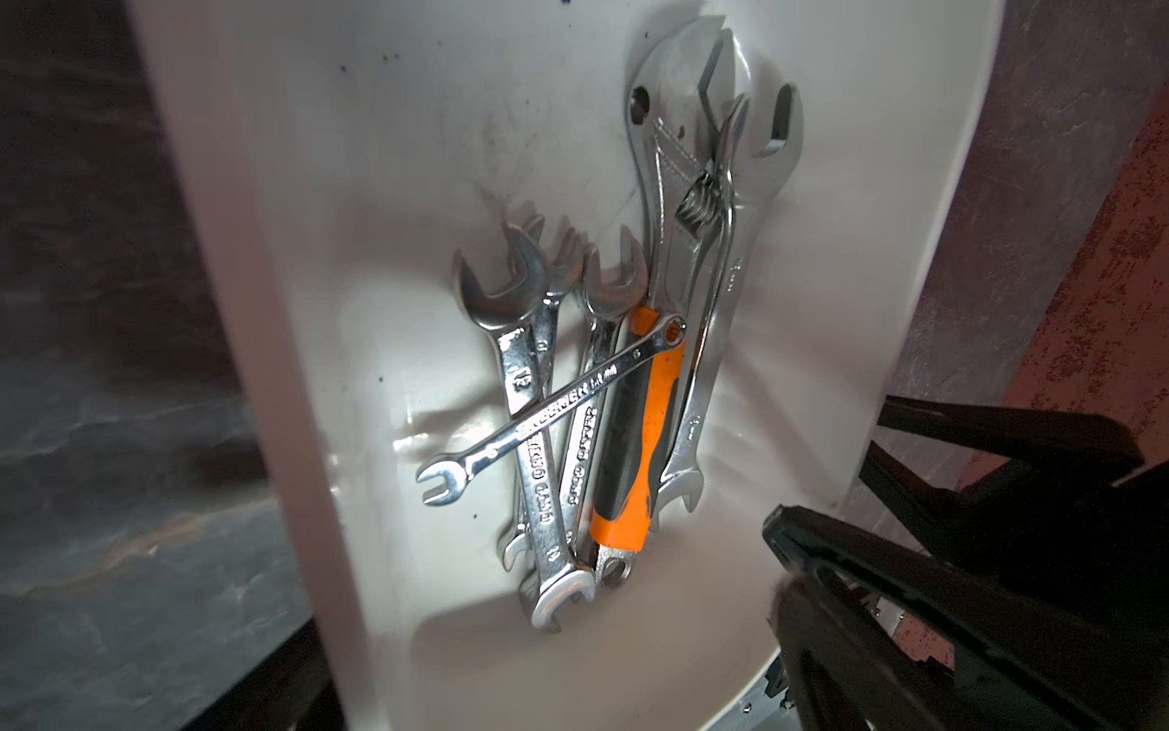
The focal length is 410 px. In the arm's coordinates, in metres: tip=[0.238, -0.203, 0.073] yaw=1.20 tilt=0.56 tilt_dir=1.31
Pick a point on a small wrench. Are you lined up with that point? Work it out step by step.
Small wrench: at (550, 410)
Going straight down, the gripper lands at: (496, 468)
Error right in the picture ≈ 0.017 m
Error up in the picture ≈ 0.020 m
Picture right, in the arm's axes = (cos(yaw), sin(yaw)) = (cos(1.20), sin(1.20)) = (0.362, 0.932)
Picture up, in the arm's axes = (-sin(yaw), cos(yaw)) = (-0.932, 0.362)
Move = error right × picture right + error up × picture up = 0.017 × (0.362, 0.932) + 0.020 × (-0.932, 0.362) = (-0.012, 0.023) m
Target = tip + move = (0.238, -0.203) + (-0.012, 0.023) = (0.226, -0.180) m
Distance to move = √((-0.012)² + 0.023²) = 0.026 m
Lined up (within 0.02 m)? 0.026 ≥ 0.02, so no
